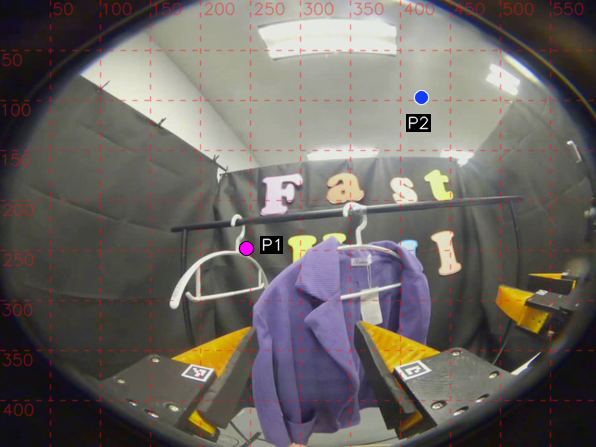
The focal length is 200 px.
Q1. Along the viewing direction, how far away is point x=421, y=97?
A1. 161.3 cm

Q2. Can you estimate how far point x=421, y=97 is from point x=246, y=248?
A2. 274.3 cm

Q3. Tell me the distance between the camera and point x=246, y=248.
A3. 118.7 cm

